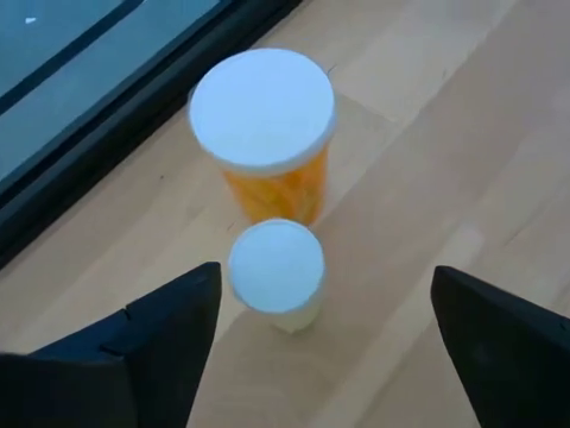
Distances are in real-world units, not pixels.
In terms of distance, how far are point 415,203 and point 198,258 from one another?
0.329 ft

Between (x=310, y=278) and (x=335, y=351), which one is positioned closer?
(x=310, y=278)

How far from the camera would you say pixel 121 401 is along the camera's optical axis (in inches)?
2.21

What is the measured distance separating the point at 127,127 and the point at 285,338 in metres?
0.125

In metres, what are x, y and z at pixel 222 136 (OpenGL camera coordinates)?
(-0.019, 0.023, -0.117)

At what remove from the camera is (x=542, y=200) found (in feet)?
0.551

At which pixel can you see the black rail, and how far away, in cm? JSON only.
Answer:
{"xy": [89, 131], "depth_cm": 18.4}

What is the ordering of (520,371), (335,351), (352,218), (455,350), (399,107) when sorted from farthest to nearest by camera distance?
(399,107), (352,218), (335,351), (455,350), (520,371)

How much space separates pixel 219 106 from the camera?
0.121 meters

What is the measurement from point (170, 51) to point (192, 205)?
0.266ft

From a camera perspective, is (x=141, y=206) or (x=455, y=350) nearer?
(x=455, y=350)

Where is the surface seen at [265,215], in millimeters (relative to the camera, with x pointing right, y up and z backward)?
(-8, -1, -155)

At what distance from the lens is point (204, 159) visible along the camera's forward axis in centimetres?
19.3

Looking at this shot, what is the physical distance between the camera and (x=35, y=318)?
0.168 metres

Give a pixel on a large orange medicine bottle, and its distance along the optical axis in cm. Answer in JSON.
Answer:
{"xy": [266, 178], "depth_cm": 11.9}

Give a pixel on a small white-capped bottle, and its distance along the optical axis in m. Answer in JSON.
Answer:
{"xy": [276, 276], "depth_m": 0.102}

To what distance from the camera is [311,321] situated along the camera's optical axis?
15.6cm

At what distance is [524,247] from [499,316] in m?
0.103

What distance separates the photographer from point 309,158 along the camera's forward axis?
116mm

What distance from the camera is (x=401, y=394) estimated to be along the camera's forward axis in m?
0.143
